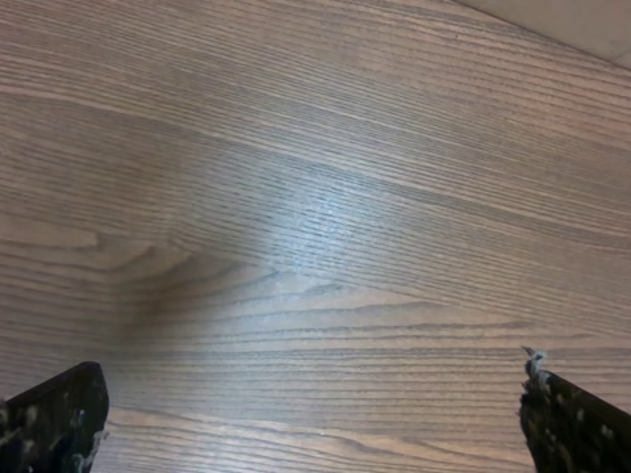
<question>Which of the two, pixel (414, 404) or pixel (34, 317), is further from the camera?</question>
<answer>pixel (414, 404)</answer>
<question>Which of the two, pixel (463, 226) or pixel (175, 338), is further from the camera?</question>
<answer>pixel (463, 226)</answer>
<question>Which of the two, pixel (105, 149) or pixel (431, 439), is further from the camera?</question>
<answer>pixel (431, 439)</answer>
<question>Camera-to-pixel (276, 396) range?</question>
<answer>approx. 34.5 centimeters</answer>
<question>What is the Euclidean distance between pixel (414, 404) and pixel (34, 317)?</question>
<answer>approx. 30.9 centimeters</answer>
